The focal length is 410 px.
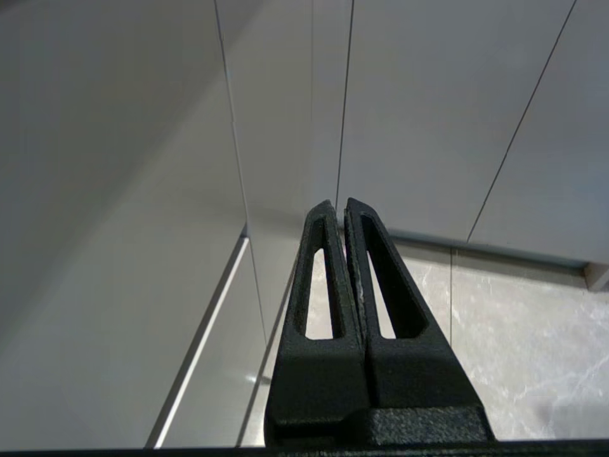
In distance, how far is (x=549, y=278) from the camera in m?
1.00

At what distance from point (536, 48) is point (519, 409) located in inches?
25.96

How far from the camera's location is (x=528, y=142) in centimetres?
74.5

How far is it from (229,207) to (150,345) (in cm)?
16.8

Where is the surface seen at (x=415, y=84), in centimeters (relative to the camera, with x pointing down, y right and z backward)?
(-25.1, 19.2, -71.5)

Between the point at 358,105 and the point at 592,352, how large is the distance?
730mm

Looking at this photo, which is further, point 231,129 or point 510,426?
point 510,426

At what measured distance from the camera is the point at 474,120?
74.1 centimetres

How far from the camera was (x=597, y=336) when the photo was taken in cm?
90.1

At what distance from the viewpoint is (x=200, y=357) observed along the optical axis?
0.40 m

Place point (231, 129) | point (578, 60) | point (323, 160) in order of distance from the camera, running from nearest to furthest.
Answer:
point (231, 129) → point (578, 60) → point (323, 160)

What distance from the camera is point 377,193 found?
2.983 ft

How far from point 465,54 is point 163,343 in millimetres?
624

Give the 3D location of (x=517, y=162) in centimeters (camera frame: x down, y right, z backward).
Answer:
(-12.6, 40.3, -78.1)

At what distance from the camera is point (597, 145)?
2.362ft

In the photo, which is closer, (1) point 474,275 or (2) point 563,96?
(2) point 563,96

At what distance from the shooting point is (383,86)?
2.394 feet

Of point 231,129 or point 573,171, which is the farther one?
point 573,171

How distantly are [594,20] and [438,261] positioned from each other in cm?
58.7

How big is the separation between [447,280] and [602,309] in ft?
1.18

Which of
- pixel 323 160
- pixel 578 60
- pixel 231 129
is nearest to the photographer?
pixel 231 129

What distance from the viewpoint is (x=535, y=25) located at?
0.61 metres

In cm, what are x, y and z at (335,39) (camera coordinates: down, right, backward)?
(-31.4, 5.1, -68.6)
